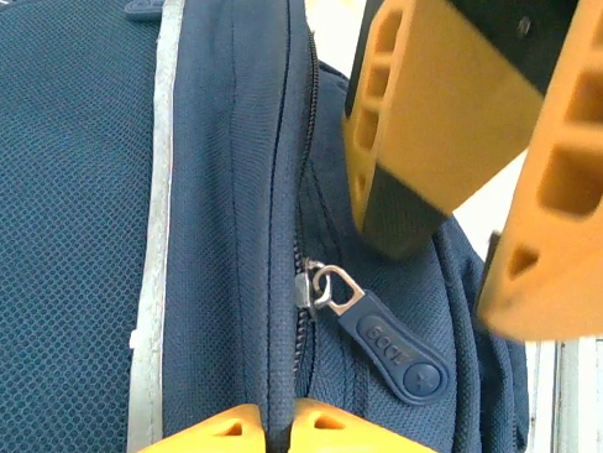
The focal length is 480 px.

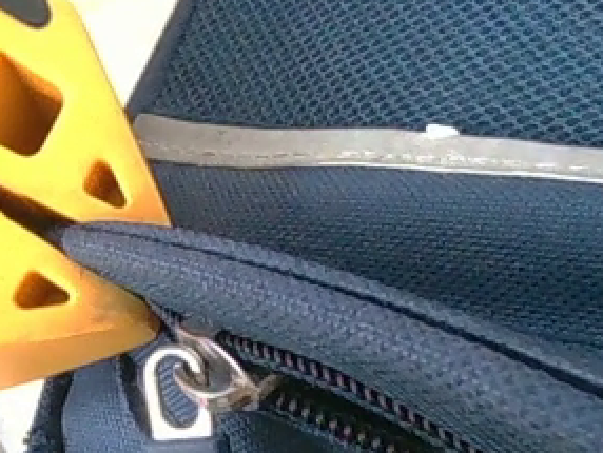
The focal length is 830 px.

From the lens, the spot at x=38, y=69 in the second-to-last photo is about 16.2 centimeters away.
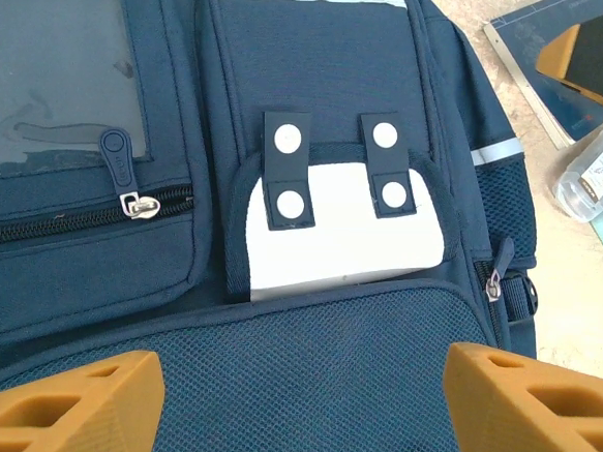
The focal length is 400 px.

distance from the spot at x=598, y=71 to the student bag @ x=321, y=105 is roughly 19.5 centimeters
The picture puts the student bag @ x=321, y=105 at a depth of 21.2 centimeters.
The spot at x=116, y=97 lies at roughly 18.0 centimeters from the camera.
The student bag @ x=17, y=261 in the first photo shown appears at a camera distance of 12.4 centimeters.
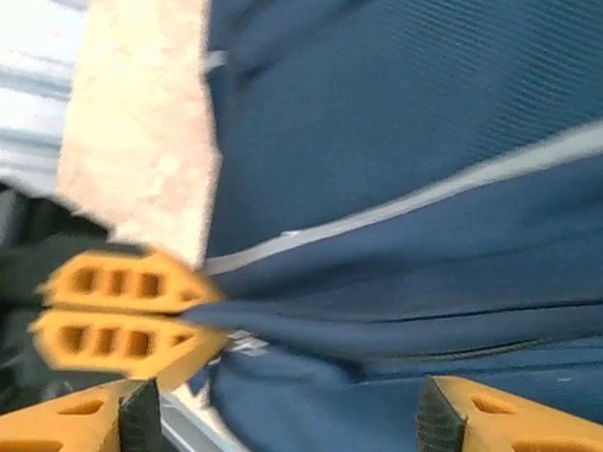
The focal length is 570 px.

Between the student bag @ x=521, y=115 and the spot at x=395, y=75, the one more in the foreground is the student bag @ x=521, y=115.
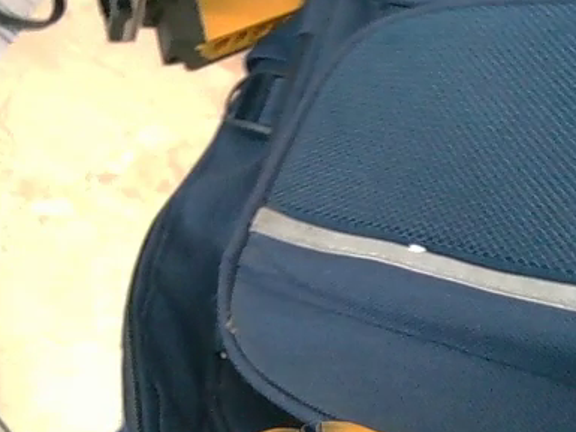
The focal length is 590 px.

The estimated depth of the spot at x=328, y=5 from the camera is 25.5 centimeters.
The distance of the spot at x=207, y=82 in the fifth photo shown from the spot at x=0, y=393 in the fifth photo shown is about 21.5 centimeters.
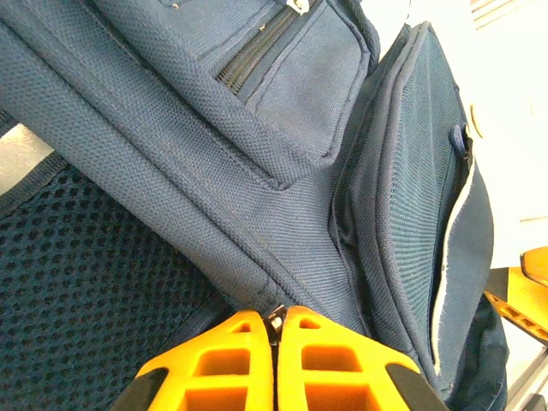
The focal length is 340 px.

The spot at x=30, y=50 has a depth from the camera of 7.2 centimeters.
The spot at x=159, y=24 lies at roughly 8.2 centimeters from the camera.
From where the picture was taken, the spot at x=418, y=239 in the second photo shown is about 10.5 centimeters away.
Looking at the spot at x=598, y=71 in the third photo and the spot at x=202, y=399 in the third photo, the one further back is the spot at x=598, y=71 in the third photo.
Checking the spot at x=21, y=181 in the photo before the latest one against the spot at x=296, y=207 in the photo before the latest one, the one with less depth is the spot at x=296, y=207 in the photo before the latest one.
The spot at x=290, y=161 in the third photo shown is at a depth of 20.0 centimeters.
